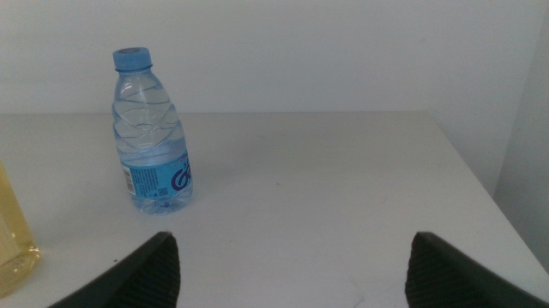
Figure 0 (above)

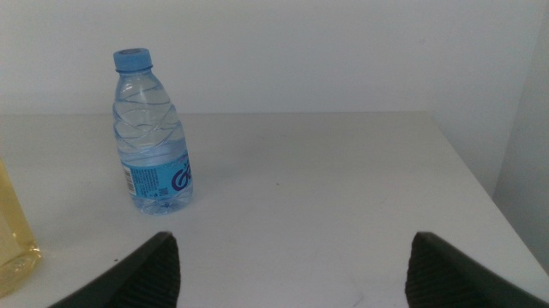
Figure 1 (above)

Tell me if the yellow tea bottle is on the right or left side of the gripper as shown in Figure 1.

left

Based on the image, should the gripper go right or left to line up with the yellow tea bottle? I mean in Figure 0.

left

